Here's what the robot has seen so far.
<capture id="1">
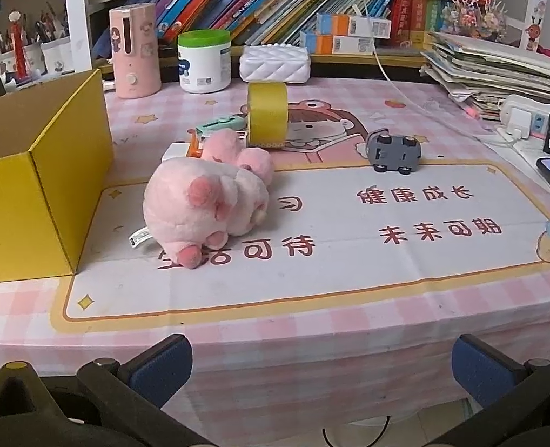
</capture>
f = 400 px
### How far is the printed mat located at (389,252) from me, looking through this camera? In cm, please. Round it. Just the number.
34

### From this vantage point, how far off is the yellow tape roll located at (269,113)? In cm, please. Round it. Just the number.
43

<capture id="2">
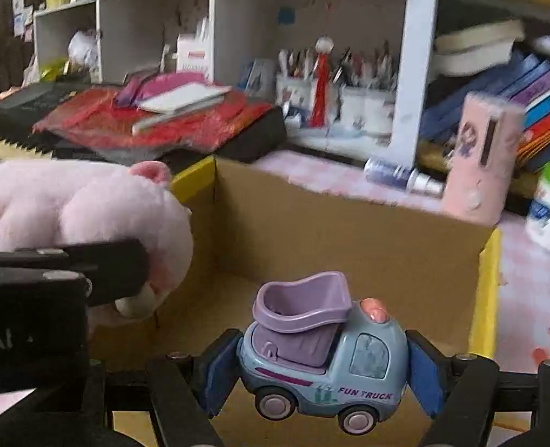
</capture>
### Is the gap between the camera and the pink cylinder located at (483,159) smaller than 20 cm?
no

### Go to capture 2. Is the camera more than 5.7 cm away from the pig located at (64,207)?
yes

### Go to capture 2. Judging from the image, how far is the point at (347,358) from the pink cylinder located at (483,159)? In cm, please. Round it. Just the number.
41

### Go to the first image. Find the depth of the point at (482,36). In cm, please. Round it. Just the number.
73

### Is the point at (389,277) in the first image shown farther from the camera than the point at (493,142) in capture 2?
no

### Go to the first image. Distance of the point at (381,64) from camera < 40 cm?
no

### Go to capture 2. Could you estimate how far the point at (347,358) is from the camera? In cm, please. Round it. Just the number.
11

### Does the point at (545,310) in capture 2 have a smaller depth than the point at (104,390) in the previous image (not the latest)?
no

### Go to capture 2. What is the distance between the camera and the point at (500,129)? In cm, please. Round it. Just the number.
41

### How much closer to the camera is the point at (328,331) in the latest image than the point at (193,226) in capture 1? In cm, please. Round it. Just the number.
19

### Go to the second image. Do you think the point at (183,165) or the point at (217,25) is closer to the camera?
point at (183,165)

